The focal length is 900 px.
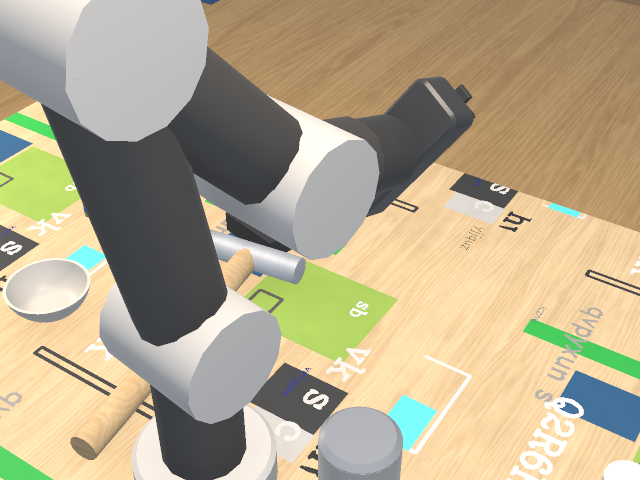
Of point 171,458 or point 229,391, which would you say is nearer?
point 229,391

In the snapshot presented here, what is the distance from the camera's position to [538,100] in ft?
8.47

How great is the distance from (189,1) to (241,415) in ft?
1.07

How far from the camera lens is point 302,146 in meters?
0.55

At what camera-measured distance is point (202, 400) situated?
568 millimetres

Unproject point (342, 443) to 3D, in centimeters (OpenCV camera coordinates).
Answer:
(1.4, 12.5, 55.5)

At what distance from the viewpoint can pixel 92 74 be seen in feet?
1.30

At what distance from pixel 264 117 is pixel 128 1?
0.446 feet

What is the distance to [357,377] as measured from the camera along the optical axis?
781 mm

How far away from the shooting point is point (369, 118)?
65.5 centimetres

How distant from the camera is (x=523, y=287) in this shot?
874 millimetres

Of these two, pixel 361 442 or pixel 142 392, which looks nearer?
pixel 361 442

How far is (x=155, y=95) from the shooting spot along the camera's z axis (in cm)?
42.9

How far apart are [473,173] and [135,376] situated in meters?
1.66

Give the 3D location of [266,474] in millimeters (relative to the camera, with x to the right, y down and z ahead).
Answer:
(-39, 172, 661)

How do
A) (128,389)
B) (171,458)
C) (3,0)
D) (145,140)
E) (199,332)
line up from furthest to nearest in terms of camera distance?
(128,389), (171,458), (199,332), (145,140), (3,0)

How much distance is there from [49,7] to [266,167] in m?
0.17
